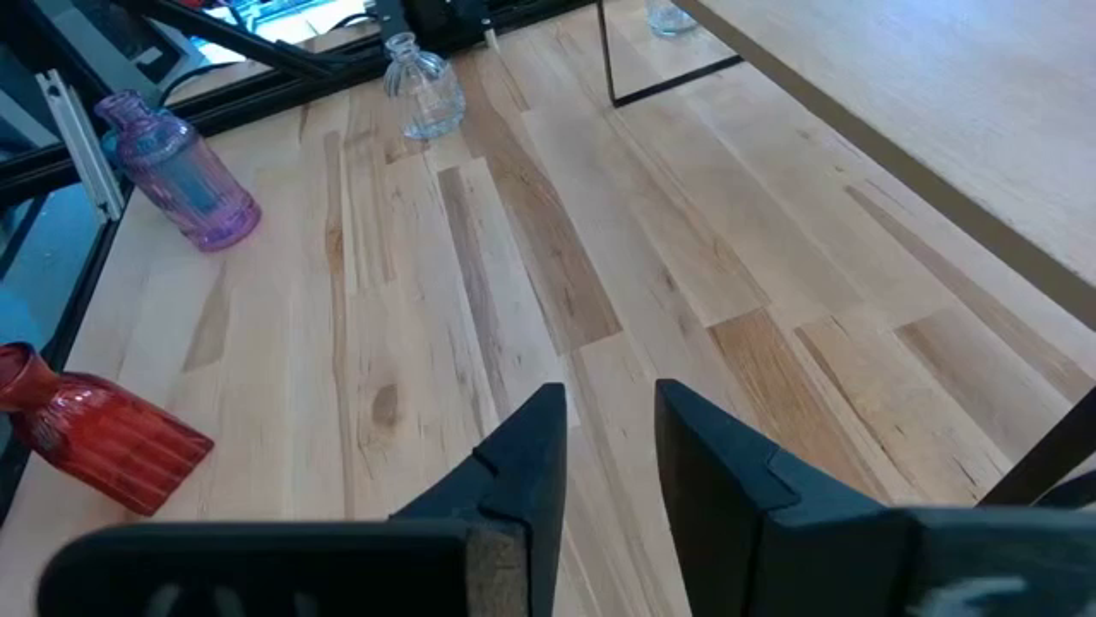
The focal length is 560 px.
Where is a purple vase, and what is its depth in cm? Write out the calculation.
Position in the image: (168, 161)
Opposite edges: (146, 194), (201, 141)
Apparent size = sqrt((201 - 146)^2 + (194 - 141)^2) = 76 px
Real size: about 6.1 cm
Depth = focal length * real size / apparent size = 560 * 6.1 / 76 = 44.9 cm
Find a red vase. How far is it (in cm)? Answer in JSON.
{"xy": [105, 436], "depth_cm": 29.7}
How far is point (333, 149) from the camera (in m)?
0.550
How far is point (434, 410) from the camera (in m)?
0.333
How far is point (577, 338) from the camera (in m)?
0.346
